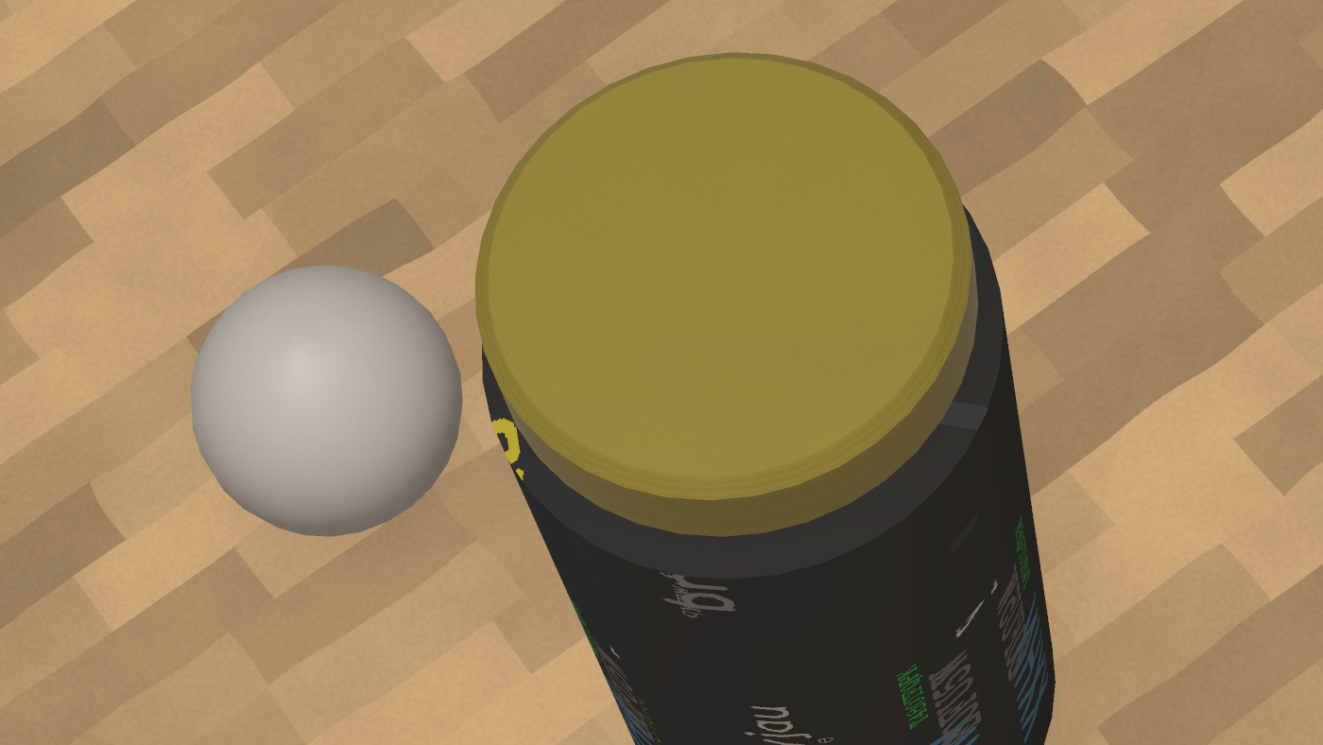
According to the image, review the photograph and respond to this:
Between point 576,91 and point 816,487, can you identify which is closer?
point 816,487

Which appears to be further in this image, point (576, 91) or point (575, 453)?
point (576, 91)

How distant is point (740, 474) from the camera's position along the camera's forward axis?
17.31 inches

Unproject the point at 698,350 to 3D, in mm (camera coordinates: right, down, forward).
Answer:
(4, -3, 447)

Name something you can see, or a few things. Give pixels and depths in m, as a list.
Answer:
- jar [768, 413]: 0.443 m

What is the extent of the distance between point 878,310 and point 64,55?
25.2cm

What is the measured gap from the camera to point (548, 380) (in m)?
0.449

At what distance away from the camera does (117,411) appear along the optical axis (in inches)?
24.61

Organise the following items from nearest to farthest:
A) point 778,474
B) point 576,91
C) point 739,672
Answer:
point 778,474, point 739,672, point 576,91

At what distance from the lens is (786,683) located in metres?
0.488

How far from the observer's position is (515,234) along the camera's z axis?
1.502 feet

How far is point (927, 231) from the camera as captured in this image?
1.476 feet

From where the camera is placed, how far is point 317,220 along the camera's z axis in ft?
2.084

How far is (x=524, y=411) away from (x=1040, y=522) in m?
0.164

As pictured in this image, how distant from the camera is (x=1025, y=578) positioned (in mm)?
518

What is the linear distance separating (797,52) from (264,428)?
0.120 metres

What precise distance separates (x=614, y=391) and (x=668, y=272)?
0.017m

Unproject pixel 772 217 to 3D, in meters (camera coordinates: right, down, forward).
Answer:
(0.013, -0.019, 0.454)
